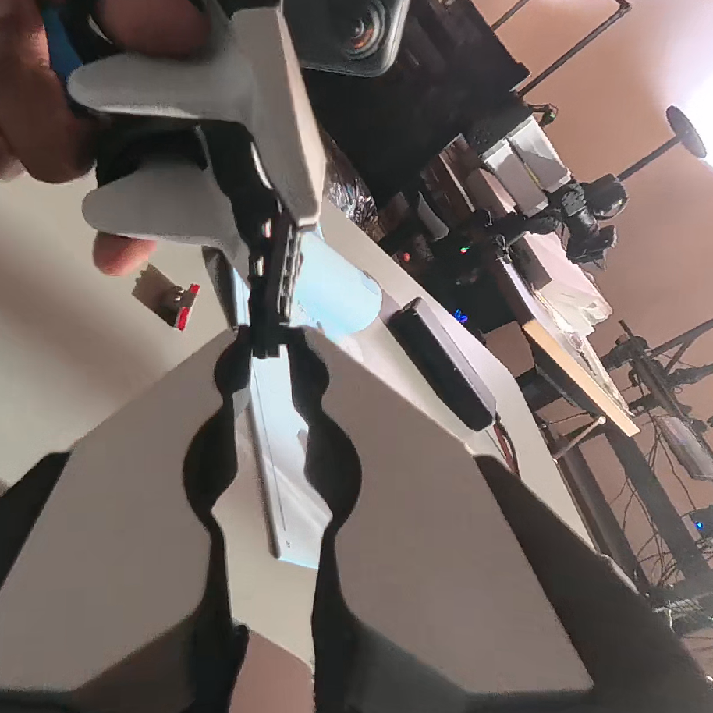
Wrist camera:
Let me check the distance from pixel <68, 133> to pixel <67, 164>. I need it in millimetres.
10 mm
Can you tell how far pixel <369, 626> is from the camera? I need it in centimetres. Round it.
7 cm
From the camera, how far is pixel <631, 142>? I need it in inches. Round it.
194 in
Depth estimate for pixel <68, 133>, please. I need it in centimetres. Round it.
20 cm
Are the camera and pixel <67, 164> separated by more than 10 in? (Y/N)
N
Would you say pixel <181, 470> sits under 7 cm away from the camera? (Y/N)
N
